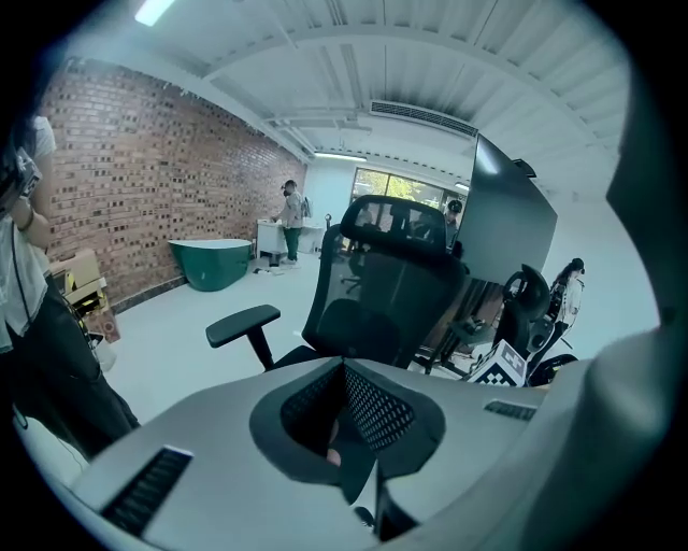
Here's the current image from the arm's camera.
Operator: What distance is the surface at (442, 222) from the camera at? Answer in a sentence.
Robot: The camera is separated from the surface at (442, 222) by 16.8 inches.
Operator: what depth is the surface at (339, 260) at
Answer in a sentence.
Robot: Along the camera's viewing axis, the surface at (339, 260) is 22.2 inches out.
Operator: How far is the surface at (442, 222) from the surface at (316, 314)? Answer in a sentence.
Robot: The surface at (442, 222) and the surface at (316, 314) sit about 21.8 inches from each other.
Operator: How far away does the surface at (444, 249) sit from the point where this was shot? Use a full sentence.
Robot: The distance from the camera to the surface at (444, 249) comes out to 16.4 inches.
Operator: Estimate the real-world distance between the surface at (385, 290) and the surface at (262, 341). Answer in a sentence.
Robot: The segment joining the surface at (385, 290) and the surface at (262, 341) has a length of 16.7 inches.
